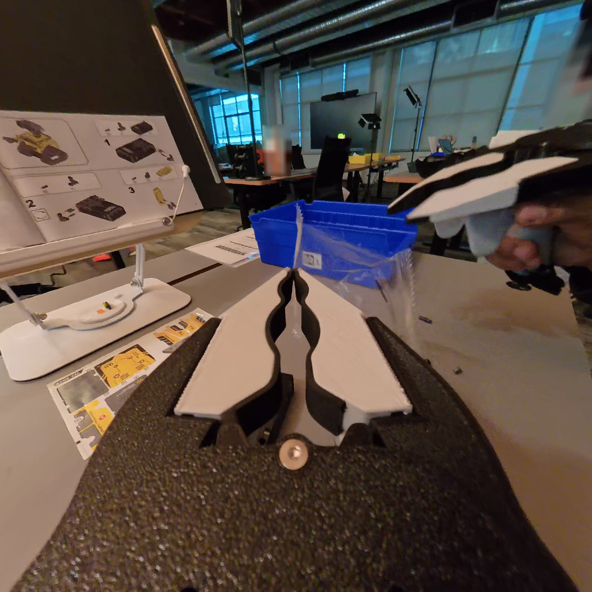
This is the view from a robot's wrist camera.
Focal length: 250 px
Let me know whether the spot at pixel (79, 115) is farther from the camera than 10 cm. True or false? true
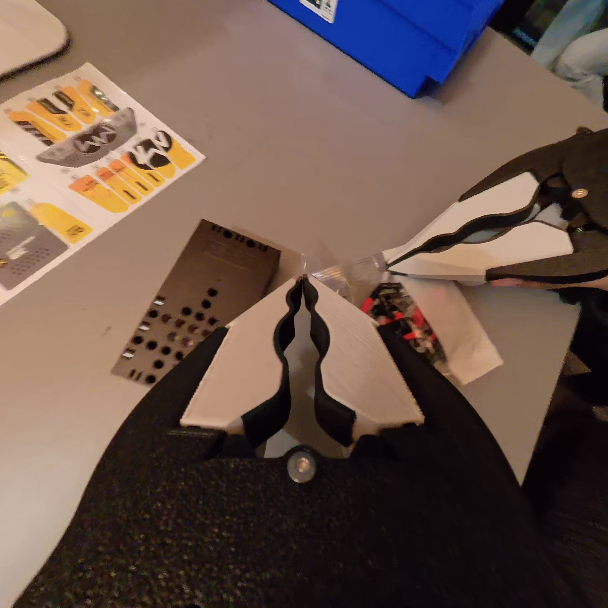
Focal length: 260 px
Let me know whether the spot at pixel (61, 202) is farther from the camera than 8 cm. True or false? true
